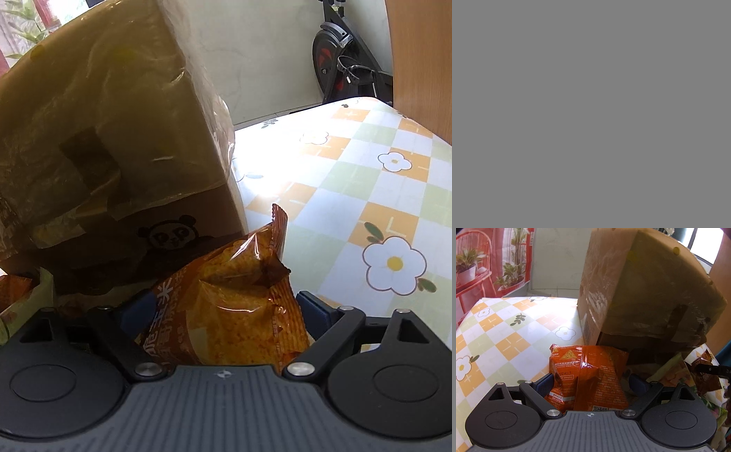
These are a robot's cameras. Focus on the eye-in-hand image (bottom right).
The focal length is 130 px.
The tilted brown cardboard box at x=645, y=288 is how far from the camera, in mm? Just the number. 119
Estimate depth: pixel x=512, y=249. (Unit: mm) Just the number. 668
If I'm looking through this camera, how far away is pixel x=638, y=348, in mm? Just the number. 201
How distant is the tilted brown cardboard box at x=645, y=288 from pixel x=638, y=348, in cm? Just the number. 10.7
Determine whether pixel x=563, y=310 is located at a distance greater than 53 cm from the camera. no
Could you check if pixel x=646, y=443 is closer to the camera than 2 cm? no
